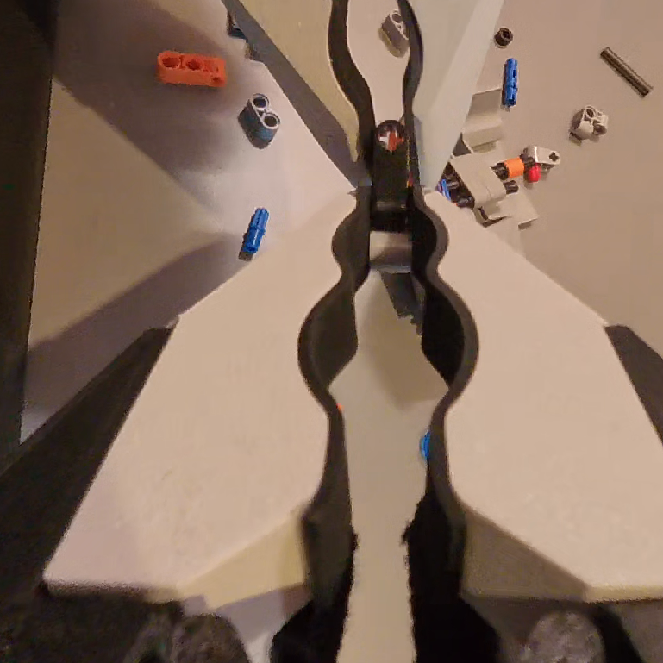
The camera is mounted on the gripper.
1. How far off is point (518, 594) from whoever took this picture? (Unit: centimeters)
I'd estimate 7.0cm.
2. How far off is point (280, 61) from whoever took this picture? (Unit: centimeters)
I'd estimate 13.8cm.
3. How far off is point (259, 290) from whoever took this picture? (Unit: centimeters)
I'd estimate 10.2cm.
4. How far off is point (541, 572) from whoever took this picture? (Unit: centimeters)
I'd estimate 6.7cm.
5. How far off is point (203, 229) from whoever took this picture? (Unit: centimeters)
I'd estimate 23.1cm.
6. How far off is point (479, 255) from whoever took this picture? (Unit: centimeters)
I'd estimate 10.7cm.
